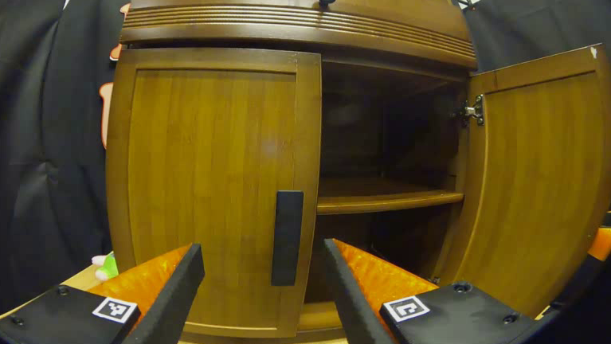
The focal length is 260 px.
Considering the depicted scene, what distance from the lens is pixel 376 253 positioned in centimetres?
71.2

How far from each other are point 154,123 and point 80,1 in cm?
112.2

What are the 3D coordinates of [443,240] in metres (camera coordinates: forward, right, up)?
(0.435, 0.273, -0.162)

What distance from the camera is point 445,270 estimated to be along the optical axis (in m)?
0.403

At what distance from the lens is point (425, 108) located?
499 millimetres

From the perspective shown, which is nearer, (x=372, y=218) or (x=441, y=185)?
(x=441, y=185)

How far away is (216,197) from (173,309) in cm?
22.9

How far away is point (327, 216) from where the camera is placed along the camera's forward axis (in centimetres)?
74.0

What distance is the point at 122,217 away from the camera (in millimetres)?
279

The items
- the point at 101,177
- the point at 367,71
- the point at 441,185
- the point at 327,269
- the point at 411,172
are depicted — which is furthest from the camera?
the point at 101,177

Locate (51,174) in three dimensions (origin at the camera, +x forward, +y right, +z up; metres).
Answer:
(0.598, -0.927, -0.071)

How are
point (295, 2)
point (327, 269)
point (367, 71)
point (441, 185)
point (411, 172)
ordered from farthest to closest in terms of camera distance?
1. point (411, 172)
2. point (441, 185)
3. point (367, 71)
4. point (295, 2)
5. point (327, 269)

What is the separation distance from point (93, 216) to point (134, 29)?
966 millimetres

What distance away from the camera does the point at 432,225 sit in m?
0.481

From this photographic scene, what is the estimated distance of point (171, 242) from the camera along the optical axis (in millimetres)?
303

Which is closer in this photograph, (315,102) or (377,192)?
(315,102)

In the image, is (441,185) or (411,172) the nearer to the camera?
(441,185)

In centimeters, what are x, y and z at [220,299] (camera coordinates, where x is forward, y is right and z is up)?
(33.1, -11.6, -22.7)

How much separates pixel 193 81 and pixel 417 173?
0.493m

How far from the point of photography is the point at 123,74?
0.249 meters

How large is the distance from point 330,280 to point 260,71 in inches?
10.80

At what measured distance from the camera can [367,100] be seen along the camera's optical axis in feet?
2.181

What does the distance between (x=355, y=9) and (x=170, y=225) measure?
433 mm
